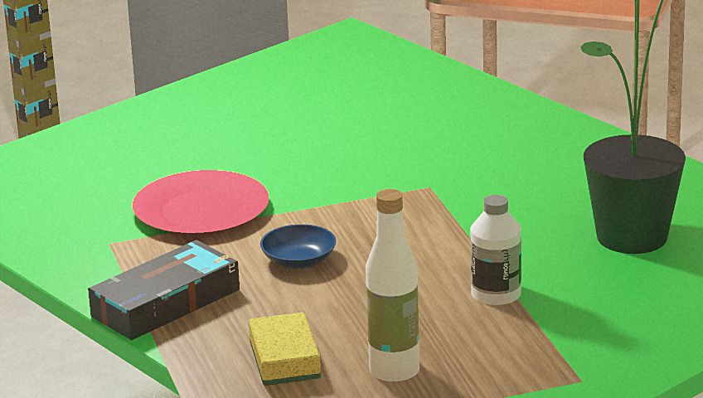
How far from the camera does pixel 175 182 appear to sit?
10.077 ft

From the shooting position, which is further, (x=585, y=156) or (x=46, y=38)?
(x=46, y=38)

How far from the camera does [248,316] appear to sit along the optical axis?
2764 mm

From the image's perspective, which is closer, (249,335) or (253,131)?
(249,335)

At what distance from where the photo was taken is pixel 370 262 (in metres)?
2.569

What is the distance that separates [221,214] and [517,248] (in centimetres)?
45.8

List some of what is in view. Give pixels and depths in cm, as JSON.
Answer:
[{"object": "bottle", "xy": [392, 295], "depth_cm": 256.5}, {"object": "sponge", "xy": [284, 348], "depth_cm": 263.1}]

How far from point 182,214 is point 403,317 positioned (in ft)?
1.722

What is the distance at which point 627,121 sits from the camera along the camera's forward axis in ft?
15.307

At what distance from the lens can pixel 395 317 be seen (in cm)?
257.8

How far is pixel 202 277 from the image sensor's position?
9.090ft

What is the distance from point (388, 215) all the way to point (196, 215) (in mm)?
529

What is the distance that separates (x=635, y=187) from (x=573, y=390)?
34.0 cm

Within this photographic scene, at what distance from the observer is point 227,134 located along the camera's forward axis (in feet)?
10.600

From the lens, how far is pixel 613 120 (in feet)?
15.326

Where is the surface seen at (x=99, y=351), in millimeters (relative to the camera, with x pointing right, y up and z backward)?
(-442, -267, -3910)

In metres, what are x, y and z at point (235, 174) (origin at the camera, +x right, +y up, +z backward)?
(-0.160, 0.034, -3.080)

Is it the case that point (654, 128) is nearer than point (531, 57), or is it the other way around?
point (654, 128)
